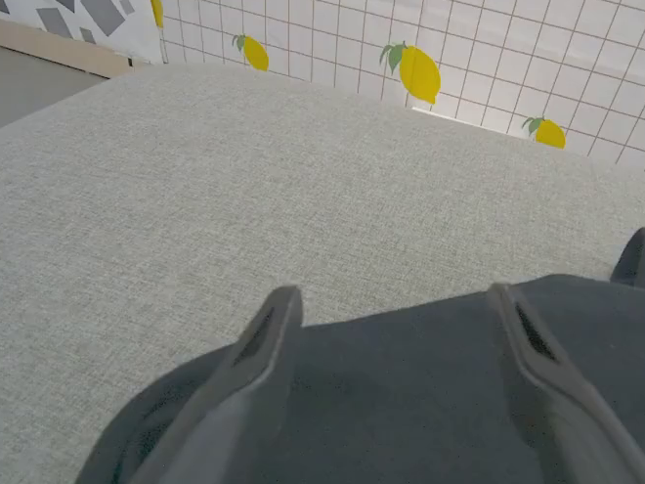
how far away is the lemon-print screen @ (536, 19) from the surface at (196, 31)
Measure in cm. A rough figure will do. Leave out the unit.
68

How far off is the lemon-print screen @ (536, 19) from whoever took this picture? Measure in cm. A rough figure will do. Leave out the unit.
76

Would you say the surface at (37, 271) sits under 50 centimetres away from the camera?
yes

